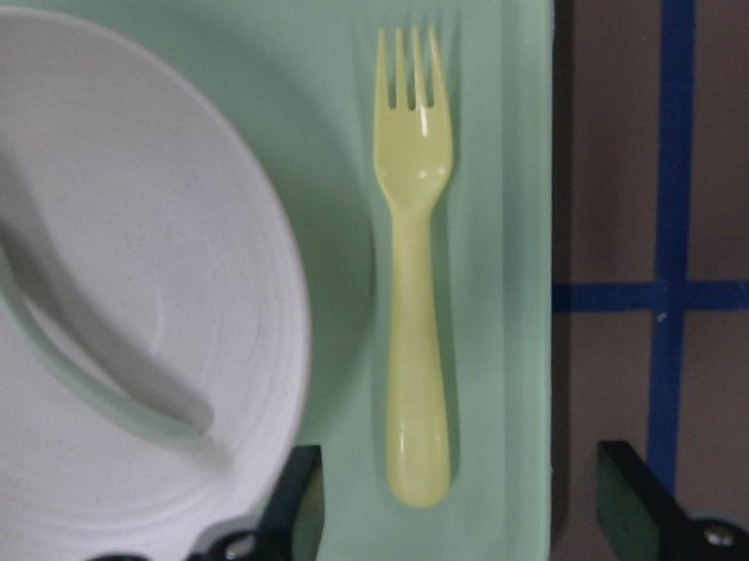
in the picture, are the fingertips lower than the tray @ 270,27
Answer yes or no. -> Yes
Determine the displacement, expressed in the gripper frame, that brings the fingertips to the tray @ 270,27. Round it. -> 6 cm to the left / 13 cm up / 6 cm forward
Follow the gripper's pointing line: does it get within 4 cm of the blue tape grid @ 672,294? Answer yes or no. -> No
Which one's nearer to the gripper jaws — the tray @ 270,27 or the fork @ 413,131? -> The fork
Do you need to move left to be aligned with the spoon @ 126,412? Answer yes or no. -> Yes
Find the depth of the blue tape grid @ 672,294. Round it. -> 20 cm
